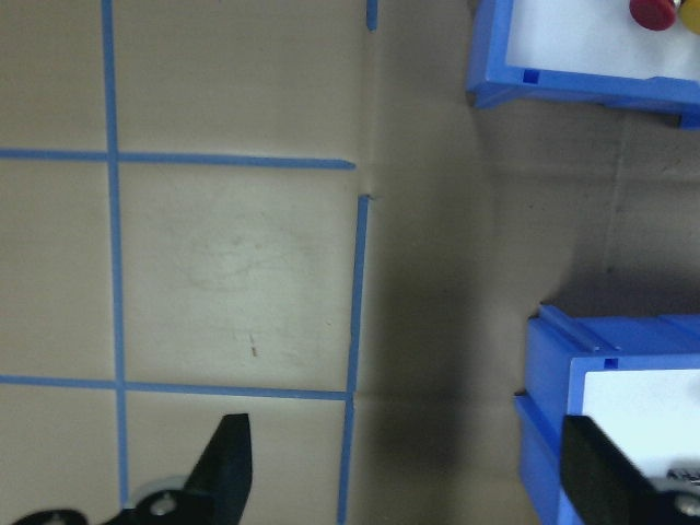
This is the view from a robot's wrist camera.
What's the range from the camera to the surface at 656,459?
A) 214.2 cm B) 103.7 cm C) 50.2 cm
C
Of the surface at 121,447 and the surface at 550,336, which is a longer way from the camera?
A) the surface at 550,336 B) the surface at 121,447
B
I'd like the distance from the camera to the surface at 544,383.
A) 46.6 cm B) 79.5 cm
A
Can you measure the surface at 656,459 to the surface at 544,383?
A) 15.6 cm B) 9.1 cm
A
How far into the scene is the surface at 185,171, counting from the camera?
A) 21.2 cm B) 32.1 cm C) 14.1 cm D) 48.4 cm
D
How far back from the lens is the surface at 401,186?
A) 48.2 cm B) 85.1 cm
A
How far back from the lens is the surface at 210,249?
A) 49.8 cm B) 90.8 cm
A
